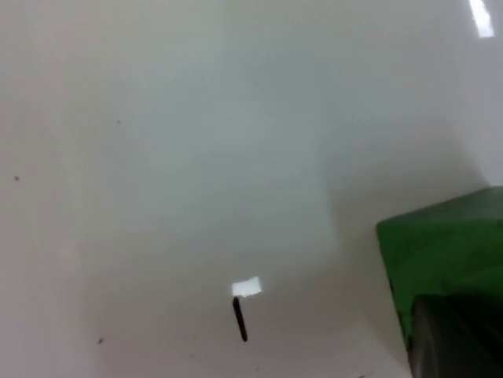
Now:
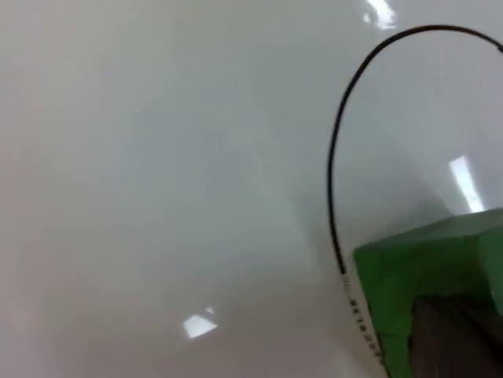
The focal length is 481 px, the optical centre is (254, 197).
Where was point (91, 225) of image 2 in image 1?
[377, 121]
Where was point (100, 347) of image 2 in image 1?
[372, 219]
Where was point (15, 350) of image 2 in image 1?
[315, 203]
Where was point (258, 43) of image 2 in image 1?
out of view
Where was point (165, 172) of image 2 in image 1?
[434, 92]
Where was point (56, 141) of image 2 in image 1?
[362, 46]
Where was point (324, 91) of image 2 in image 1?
out of view
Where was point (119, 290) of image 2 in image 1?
[389, 179]
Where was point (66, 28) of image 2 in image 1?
out of view
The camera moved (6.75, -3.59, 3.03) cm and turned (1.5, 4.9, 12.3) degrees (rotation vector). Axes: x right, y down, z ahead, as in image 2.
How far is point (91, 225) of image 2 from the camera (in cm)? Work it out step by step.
Same point in image 1: (377, 121)
Lens distortion: small
Corrected for the turn = (377, 121) rotated by (-1.5, -4.9, -12.3) degrees = (317, 115)
Parallax in x = 317 - 91 = 226 px
Pixels from centre = 317 - 254 = 63 px
Depth = (focal length * move right - pixels from centre * move ahead) / parallax = (481 * 6.75 - 63 * 3.03) / 226 = (3246.75 - 190.89) / 226 = 3055.86 / 226 = 13.5 cm
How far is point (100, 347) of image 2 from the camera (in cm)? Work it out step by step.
Same point in image 1: (372, 219)
Lens distortion: small
Corrected for the turn = (372, 219) rotated by (-1.5, -4.9, -12.3) degrees = (333, 210)
Parallax in x = 333 - 100 = 233 px
Pixels from centre = 333 - 254 = 79 px
Depth = (focal length * move right - pixels from centre * move ahead) / parallax = (481 * 6.75 - 79 * 3.03) / 233 = (3246.75 - 239.37) / 233 = 3007.38 / 233 = 12.9 cm
